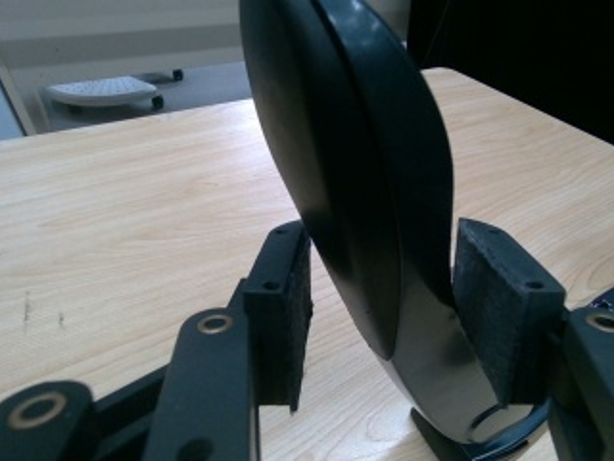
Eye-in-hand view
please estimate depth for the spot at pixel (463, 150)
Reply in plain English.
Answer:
19.5 inches or so.
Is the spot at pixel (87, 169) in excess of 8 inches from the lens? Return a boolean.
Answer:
True
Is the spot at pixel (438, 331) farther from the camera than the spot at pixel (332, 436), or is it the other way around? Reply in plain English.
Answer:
Farther: the spot at pixel (332, 436)
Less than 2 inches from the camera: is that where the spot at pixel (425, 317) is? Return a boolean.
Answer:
False
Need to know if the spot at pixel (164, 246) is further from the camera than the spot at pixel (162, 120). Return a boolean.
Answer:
False
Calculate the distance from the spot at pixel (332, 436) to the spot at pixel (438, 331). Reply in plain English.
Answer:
About 6.8 inches apart.
